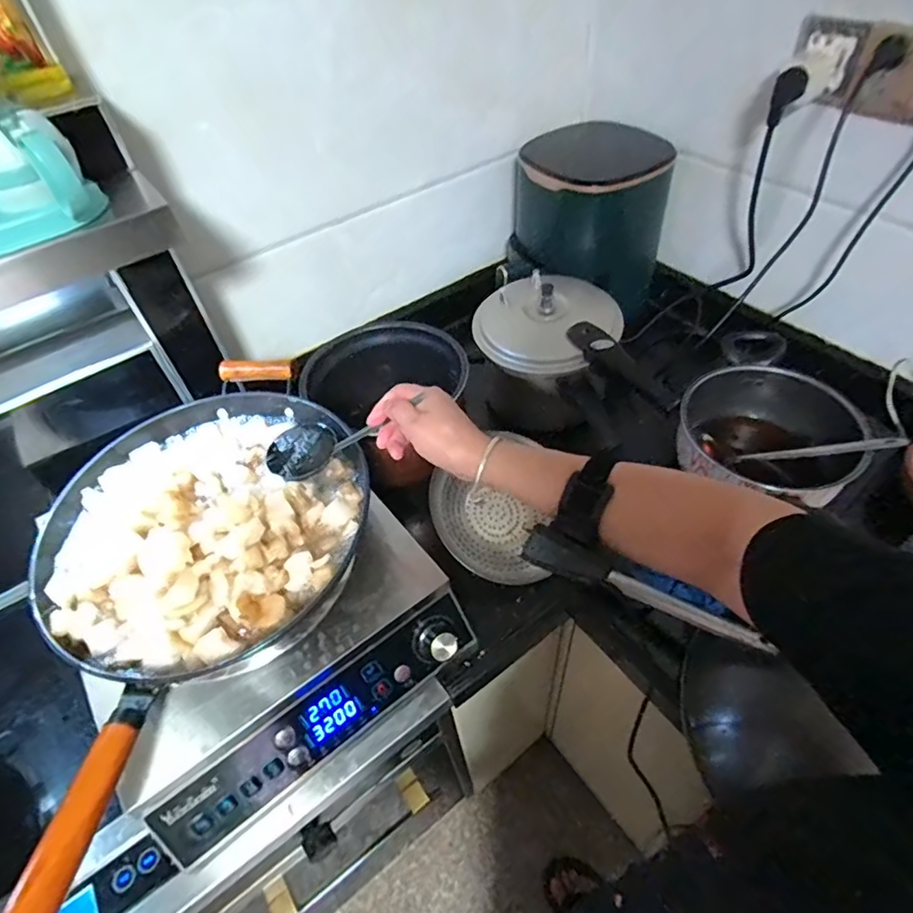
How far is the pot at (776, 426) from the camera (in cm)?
71.5
